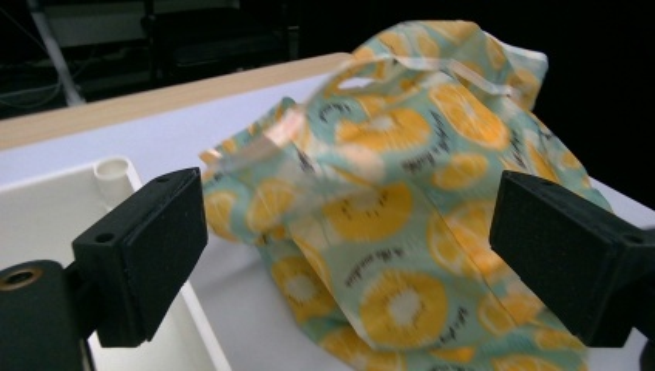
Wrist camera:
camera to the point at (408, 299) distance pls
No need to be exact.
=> The point at (408, 299) sits about 18 cm away.
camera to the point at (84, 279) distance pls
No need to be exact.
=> The point at (84, 279) sits about 6 cm away.
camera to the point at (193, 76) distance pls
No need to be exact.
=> The point at (193, 76) sits about 102 cm away.
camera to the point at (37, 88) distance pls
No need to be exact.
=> The point at (37, 88) sits about 142 cm away.
